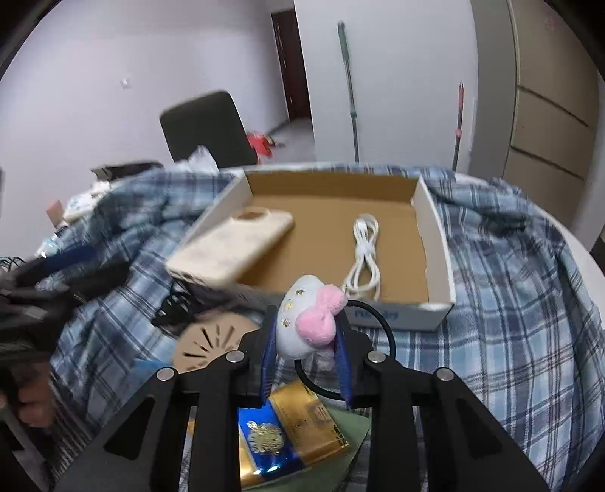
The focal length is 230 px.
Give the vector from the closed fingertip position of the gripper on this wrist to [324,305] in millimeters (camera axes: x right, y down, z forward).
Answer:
(9, -13, -27)

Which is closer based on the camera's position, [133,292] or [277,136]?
[133,292]

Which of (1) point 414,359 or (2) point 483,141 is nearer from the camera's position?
(1) point 414,359

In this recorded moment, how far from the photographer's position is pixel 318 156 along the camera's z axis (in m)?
1.372

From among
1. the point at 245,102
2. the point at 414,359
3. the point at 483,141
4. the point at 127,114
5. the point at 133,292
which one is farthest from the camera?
the point at 245,102

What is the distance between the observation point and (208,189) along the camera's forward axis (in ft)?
1.076

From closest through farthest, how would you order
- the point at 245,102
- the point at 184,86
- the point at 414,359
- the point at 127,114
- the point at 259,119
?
the point at 414,359 < the point at 127,114 < the point at 184,86 < the point at 245,102 < the point at 259,119

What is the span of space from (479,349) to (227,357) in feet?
0.558

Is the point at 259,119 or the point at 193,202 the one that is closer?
the point at 193,202

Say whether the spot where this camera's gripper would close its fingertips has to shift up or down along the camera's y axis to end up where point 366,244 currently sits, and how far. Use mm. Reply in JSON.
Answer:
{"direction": "up", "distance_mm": 45}

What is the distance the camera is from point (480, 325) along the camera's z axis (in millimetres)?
142

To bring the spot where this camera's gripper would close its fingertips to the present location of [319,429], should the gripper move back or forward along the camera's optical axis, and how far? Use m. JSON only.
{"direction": "back", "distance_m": 0.026}

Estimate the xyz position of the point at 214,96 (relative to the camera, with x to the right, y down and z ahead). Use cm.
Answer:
(-37.6, -67.3, 78.6)

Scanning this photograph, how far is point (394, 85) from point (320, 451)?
135.8 cm

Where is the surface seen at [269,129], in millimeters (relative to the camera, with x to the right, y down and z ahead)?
(-492, -1867, 3155)

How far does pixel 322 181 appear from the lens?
0.291m

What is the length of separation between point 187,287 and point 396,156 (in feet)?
4.325

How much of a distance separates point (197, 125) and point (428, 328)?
1.075 metres

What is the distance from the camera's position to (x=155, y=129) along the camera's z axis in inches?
55.73

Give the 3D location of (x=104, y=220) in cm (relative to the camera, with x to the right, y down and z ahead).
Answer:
(-31.8, -5.2, 27.4)

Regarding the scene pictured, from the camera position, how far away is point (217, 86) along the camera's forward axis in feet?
6.378

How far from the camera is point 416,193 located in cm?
25.9

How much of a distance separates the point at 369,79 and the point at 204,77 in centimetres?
179.9

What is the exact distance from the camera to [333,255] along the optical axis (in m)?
0.231

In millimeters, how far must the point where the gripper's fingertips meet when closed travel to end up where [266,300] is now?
50

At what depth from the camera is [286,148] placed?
264.6 cm

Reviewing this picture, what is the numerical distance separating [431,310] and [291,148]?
9.326 ft
